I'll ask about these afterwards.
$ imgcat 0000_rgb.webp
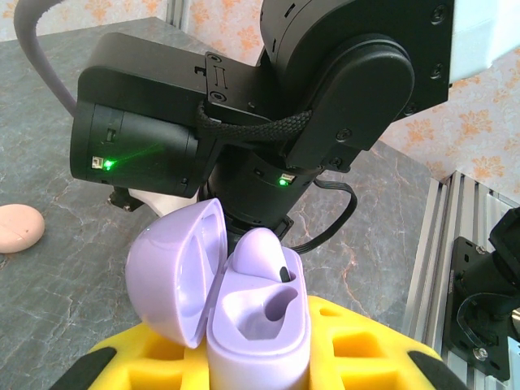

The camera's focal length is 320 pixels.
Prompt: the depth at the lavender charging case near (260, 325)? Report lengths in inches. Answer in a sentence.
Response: I'd say 2.7 inches.

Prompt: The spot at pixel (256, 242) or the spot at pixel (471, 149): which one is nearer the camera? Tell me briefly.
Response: The spot at pixel (256, 242).

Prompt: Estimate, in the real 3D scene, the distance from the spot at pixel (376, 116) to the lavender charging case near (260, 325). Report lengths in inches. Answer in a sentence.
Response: It's about 3.6 inches.

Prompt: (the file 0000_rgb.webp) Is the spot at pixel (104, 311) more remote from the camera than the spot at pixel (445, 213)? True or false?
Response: false

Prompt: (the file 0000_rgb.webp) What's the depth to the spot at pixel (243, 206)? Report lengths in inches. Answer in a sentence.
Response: I'd estimate 7.2 inches.

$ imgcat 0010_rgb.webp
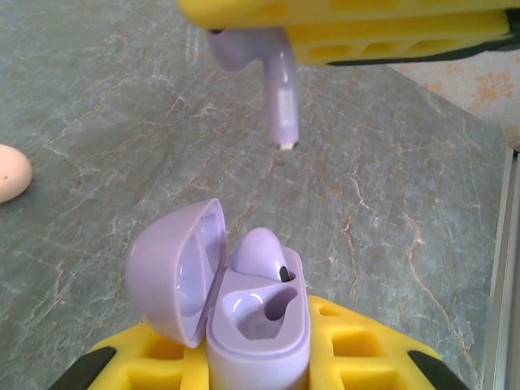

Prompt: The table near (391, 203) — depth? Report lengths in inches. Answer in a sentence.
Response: It's 13.1 inches away.

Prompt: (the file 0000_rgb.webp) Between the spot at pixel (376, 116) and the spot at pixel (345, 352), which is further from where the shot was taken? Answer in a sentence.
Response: The spot at pixel (376, 116) is more distant.

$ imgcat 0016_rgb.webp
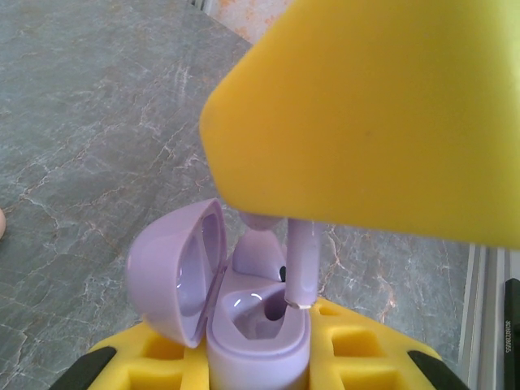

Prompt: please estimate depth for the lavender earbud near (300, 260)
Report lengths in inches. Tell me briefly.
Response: Looks like 2.5 inches.

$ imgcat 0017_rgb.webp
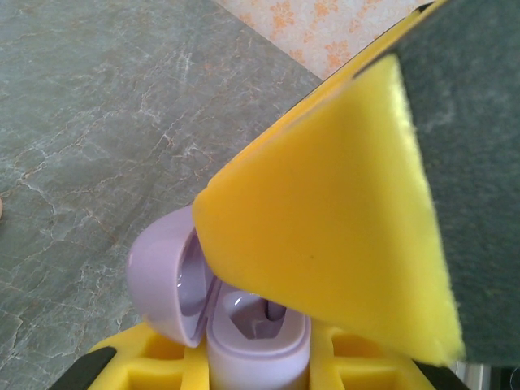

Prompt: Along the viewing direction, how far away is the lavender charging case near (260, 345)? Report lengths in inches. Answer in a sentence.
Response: It's 2.2 inches away.

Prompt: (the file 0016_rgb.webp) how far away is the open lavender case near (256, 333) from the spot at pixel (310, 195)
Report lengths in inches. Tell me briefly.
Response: Just about 1.6 inches.

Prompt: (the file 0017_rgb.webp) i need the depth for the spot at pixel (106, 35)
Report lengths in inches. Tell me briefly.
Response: Approximately 16.8 inches.

